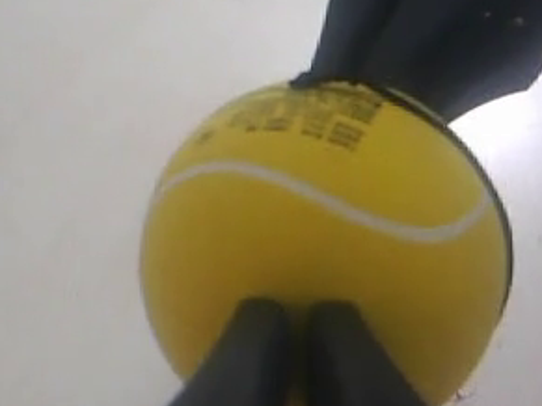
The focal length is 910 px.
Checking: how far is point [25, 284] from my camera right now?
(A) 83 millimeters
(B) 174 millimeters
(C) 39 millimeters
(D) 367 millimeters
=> (D) 367 millimeters
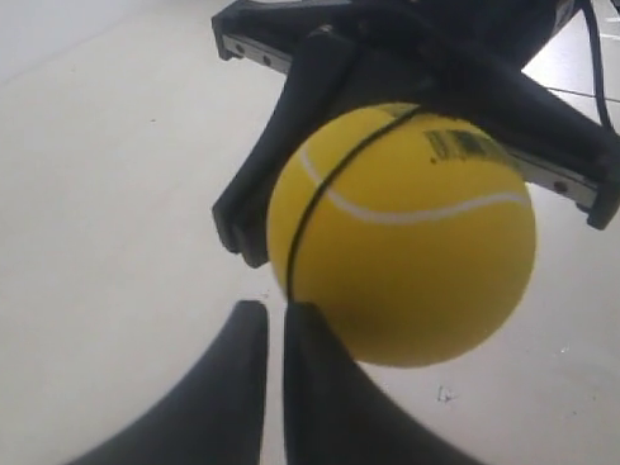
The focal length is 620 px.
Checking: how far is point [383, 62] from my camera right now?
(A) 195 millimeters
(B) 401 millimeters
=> (A) 195 millimeters
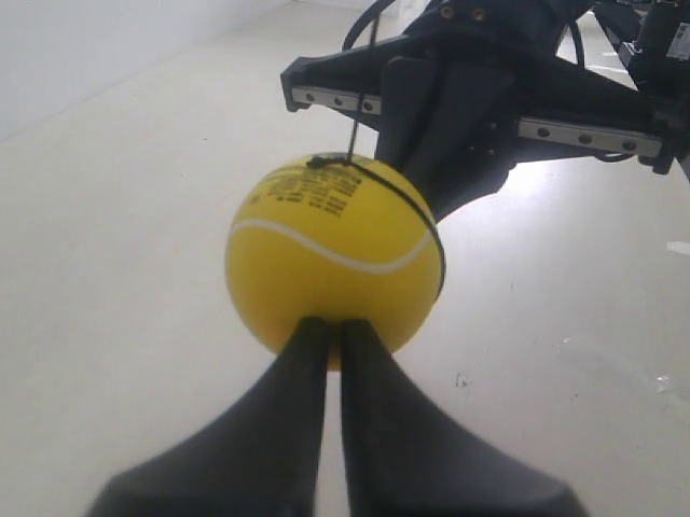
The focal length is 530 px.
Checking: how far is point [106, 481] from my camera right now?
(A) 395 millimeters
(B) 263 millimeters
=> (B) 263 millimeters
